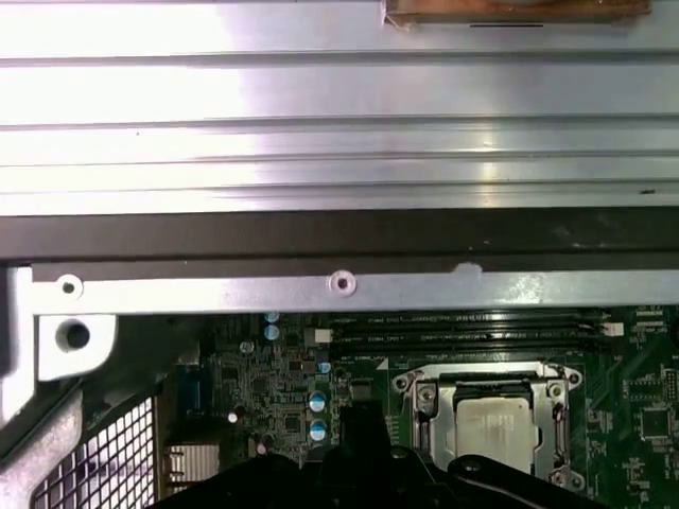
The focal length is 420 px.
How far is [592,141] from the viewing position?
0.26m

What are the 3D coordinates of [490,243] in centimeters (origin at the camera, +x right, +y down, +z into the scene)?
(2.8, -0.3, 7.6)

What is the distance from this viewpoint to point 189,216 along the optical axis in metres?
0.08

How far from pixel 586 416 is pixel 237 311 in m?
0.23

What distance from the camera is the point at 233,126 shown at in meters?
0.25

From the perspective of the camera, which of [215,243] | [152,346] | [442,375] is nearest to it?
[215,243]

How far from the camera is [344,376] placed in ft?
0.73

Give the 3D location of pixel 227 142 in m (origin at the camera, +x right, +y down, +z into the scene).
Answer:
(-0.066, -0.070, 0.254)

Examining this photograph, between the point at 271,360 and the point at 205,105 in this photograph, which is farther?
the point at 205,105

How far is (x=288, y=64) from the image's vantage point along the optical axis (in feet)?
0.82

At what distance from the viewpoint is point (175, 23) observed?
0.25 m

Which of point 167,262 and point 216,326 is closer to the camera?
point 167,262

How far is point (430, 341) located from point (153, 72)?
224mm

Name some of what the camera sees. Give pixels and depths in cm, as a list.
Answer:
- cpu (493, 433): 21.7 cm

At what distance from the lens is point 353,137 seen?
0.838ft

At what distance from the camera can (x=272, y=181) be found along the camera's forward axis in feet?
0.84

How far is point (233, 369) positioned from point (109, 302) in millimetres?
155

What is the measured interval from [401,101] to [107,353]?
8.80 inches
